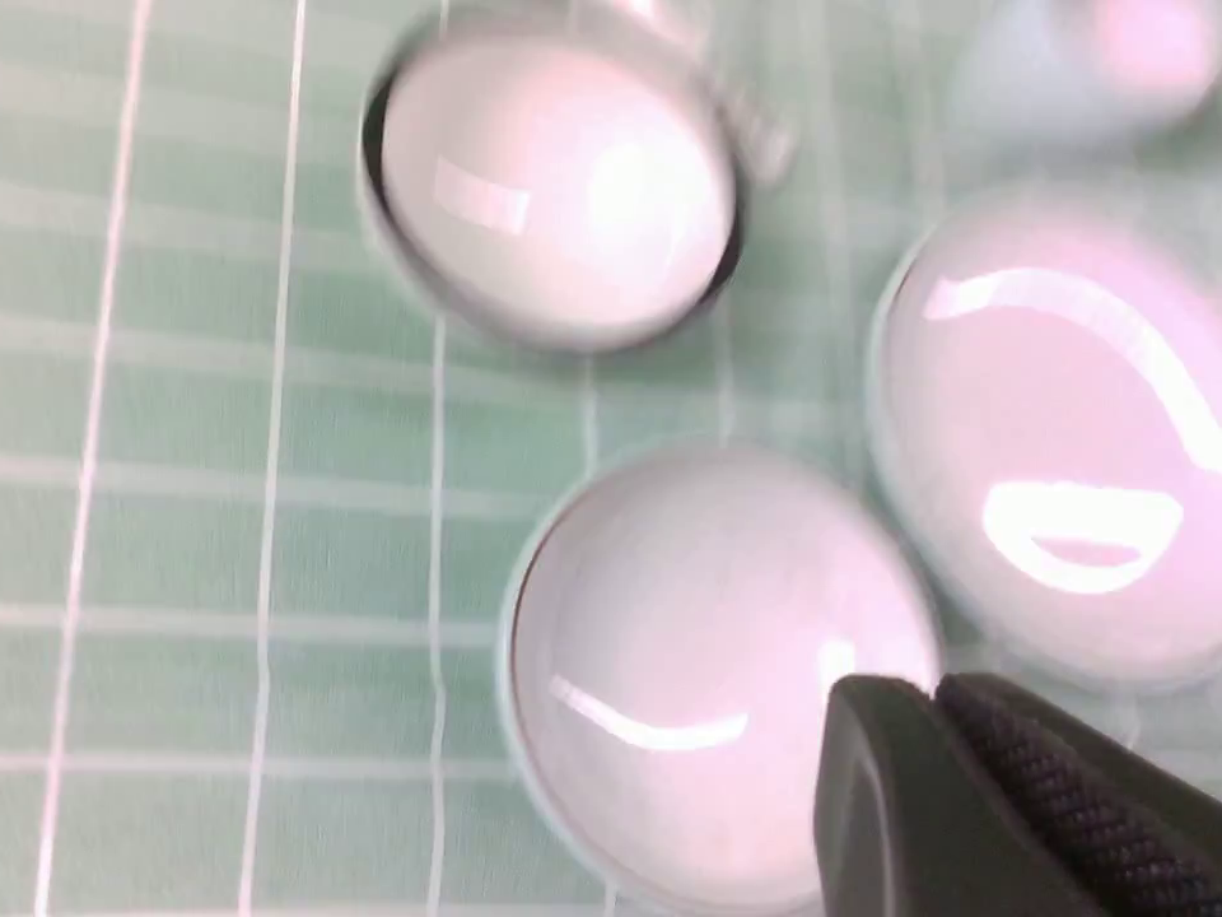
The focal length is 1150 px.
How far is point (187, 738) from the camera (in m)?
0.280
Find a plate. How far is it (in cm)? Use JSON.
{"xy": [1082, 434], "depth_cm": 38.1}
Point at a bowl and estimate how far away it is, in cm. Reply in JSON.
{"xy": [713, 664], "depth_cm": 33.3}
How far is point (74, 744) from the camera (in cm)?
27.2
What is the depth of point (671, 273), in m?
0.308
